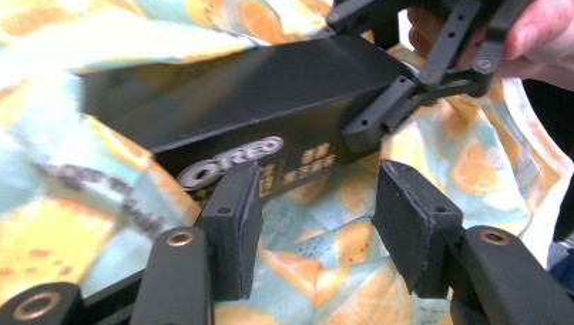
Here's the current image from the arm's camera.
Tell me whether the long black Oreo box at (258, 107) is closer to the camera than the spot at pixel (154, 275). no
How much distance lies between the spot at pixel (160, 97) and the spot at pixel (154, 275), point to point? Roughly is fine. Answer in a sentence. The direct distance between the spot at pixel (160, 97) and the spot at pixel (154, 275) works out to 3 inches.
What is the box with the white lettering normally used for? It is normally used for packaging Oreo cookies.
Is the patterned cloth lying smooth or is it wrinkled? Wrinkled
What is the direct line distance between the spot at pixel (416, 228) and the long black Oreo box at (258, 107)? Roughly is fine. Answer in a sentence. Going straight from the spot at pixel (416, 228) to the long black Oreo box at (258, 107) covers 3 inches.
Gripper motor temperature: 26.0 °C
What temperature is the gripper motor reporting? The gripper motor is reporting 26.0 °C.
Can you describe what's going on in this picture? A black Oreo box rests on a rumpled cloth printed with orange slices on a pale blue background. Dark gripper fingers reach in from the bottom, and another dark jointed mechanism with a hand beside it is at the upper right, next to the box.
